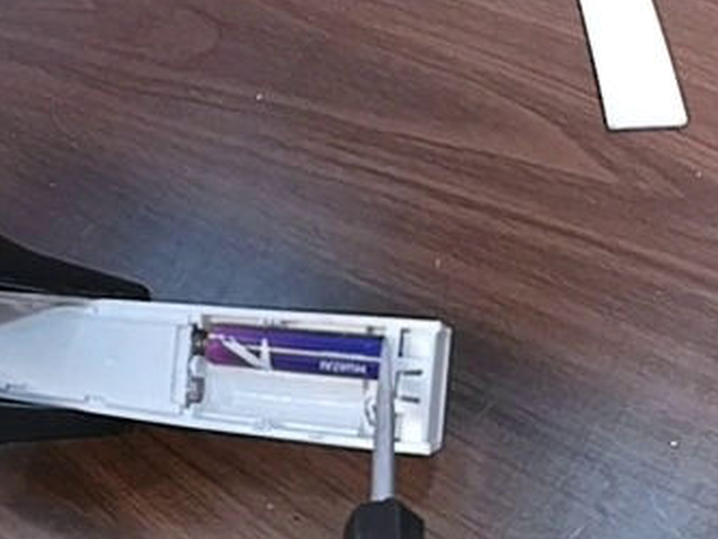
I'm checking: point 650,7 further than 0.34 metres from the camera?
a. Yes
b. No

b

